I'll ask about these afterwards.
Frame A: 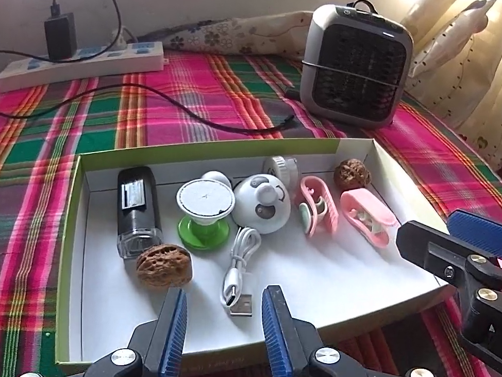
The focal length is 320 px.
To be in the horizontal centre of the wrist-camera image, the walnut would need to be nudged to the right.
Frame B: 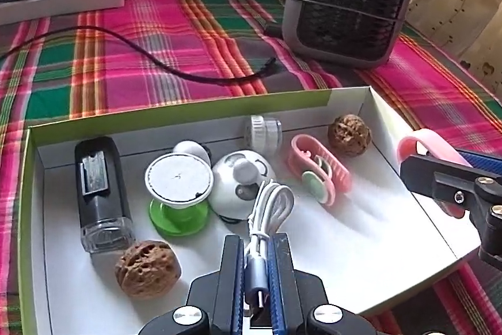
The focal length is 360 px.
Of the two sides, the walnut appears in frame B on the left.
